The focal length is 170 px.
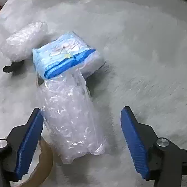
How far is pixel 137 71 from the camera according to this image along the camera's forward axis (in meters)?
0.161

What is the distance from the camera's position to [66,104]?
110mm

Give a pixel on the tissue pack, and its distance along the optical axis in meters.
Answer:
(65,53), 0.151 meters

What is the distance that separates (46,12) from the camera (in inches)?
10.95

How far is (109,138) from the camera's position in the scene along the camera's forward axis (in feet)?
0.422

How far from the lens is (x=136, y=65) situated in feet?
0.544

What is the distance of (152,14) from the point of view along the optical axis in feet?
0.698

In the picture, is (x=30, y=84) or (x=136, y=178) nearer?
(x=136, y=178)

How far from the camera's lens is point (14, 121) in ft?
0.506

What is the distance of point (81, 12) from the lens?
0.251 meters

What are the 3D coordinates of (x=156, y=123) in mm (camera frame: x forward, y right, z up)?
(127, 49, -25)

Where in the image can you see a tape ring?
(38,170)

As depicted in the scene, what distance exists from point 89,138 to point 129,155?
0.116 ft

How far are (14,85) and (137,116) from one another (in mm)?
140

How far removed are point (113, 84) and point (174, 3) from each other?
0.183 meters

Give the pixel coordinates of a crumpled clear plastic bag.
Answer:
(71, 117)

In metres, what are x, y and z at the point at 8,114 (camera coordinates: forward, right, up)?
(0.160, -0.086, -0.025)

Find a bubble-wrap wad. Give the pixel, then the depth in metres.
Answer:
[23,40], 0.173 metres

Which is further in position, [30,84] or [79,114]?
[30,84]

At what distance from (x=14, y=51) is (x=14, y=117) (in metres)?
0.074
